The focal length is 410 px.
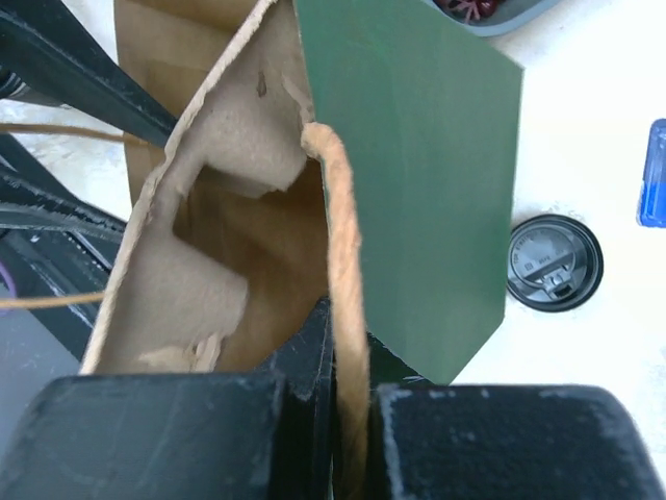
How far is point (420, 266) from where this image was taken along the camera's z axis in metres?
0.195

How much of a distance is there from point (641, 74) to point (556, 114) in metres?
0.083

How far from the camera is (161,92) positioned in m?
0.186

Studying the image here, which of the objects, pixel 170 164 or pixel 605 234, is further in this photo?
pixel 605 234

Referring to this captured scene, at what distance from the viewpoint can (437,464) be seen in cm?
3.0

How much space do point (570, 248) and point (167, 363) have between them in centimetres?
38.8

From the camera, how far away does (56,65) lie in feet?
0.397

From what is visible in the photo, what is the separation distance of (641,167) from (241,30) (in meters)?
0.427

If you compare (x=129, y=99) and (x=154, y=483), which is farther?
(x=129, y=99)

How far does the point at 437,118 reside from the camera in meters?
0.191

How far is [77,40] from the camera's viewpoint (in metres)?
0.118

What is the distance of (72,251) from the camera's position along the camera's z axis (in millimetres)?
495

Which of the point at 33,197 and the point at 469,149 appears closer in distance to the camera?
the point at 33,197

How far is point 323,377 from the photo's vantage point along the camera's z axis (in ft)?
0.250

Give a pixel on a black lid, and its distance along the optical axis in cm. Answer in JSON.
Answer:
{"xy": [555, 263], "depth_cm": 39.9}

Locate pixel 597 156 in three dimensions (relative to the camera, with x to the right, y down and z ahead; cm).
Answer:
(25.5, -9.9, 40.2)

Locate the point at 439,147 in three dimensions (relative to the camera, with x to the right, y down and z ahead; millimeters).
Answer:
(47, -52, 196)

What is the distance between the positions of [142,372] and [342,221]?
85 millimetres
